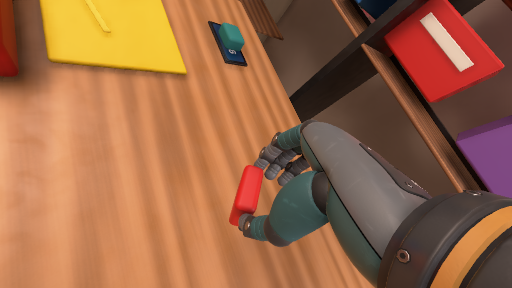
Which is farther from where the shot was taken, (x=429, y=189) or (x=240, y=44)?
(x=429, y=189)

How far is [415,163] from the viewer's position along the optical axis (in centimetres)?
104.5

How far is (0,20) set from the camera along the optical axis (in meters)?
0.199

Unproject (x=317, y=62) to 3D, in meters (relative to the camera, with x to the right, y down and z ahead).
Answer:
(0.468, -0.620, 1.391)

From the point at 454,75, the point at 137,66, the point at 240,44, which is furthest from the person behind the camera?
the point at 454,75

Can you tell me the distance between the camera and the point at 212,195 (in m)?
0.297

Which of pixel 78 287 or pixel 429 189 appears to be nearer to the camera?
pixel 78 287

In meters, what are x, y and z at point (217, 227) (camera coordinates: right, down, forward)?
(-0.059, 0.128, 0.281)

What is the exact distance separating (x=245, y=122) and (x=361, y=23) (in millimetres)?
785

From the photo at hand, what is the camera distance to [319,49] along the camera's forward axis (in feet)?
4.477

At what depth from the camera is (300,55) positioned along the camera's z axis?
149.0 cm

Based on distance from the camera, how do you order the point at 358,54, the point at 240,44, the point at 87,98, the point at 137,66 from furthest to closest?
the point at 358,54 → the point at 240,44 → the point at 137,66 → the point at 87,98

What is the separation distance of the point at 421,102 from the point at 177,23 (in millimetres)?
946

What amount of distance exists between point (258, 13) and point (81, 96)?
3.426 ft

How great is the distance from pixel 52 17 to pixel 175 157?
26.9 centimetres

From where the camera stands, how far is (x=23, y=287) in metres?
0.166

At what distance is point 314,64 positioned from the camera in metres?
1.411

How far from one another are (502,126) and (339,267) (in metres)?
0.543

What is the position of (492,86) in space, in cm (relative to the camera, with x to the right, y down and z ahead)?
(104.4, -25.4, 80.7)

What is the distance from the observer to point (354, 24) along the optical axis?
68.4 centimetres

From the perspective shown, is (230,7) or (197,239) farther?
(230,7)

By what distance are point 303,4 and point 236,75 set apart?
1370 millimetres

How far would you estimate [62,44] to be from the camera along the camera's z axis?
26.0 cm
